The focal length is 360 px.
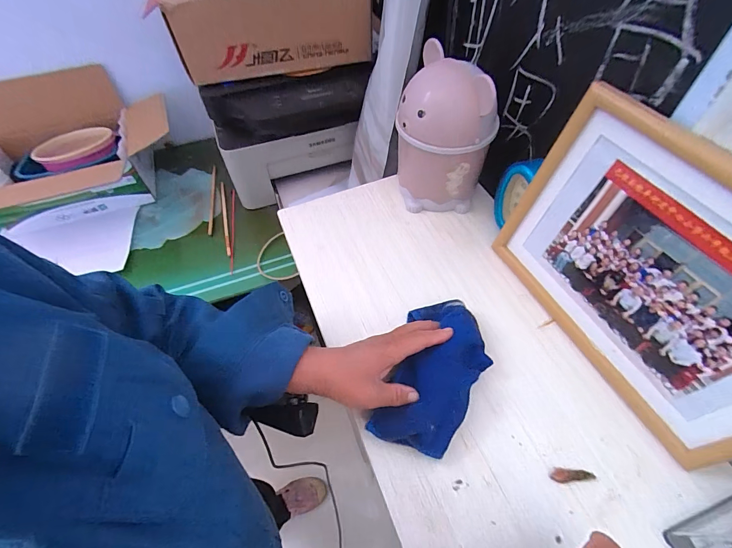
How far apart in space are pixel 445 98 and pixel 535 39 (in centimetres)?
11.9

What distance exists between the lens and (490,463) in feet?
1.196

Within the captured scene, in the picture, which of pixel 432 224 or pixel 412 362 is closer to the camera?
pixel 412 362

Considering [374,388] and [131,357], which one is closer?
[131,357]

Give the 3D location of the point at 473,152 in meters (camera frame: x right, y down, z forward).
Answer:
(0.142, -0.161, 0.473)

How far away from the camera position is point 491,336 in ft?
1.419

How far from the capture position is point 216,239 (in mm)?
770

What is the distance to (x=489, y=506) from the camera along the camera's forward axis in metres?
0.344

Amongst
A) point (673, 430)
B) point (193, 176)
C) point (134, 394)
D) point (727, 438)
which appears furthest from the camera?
point (193, 176)

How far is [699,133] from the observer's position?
30.2cm

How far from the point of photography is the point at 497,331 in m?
0.438

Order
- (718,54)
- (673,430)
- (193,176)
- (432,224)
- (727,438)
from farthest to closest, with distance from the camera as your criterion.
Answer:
(193,176)
(432,224)
(673,430)
(727,438)
(718,54)

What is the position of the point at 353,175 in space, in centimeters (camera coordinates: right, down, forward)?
(-2.6, -21.2, 76.8)

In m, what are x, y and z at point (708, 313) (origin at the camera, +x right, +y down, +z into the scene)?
(0.296, 0.034, 0.309)

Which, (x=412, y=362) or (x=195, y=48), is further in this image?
(x=195, y=48)

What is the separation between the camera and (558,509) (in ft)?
1.115

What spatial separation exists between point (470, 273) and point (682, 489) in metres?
0.301

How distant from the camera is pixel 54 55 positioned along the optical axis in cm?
73.7

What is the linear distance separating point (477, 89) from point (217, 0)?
0.430m

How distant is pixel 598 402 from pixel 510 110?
15.52 inches

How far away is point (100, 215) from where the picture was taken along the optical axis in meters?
0.804

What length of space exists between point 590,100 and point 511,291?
234 mm

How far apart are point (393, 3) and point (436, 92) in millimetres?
219
